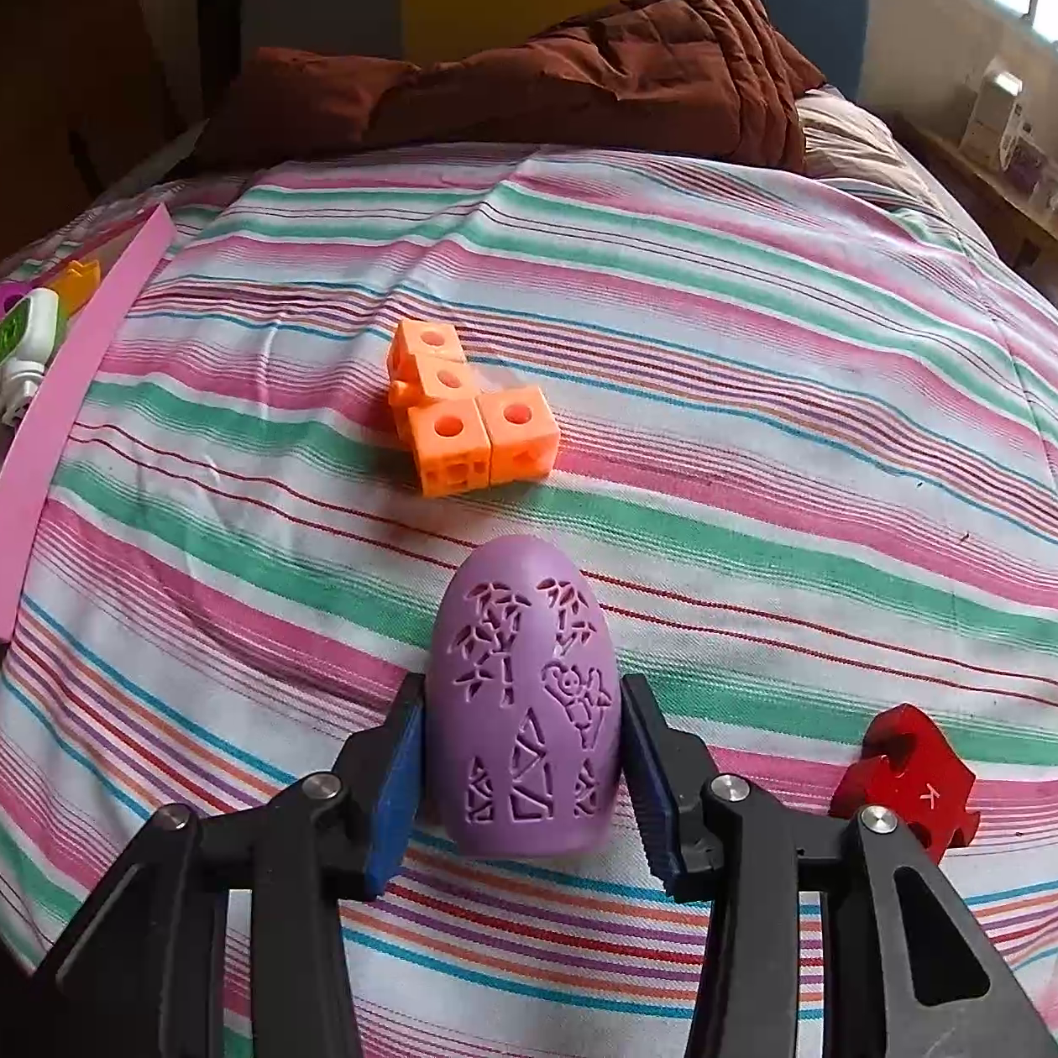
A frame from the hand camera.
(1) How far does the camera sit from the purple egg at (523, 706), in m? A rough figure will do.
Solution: 0.10 m
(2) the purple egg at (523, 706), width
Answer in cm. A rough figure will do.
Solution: 4 cm
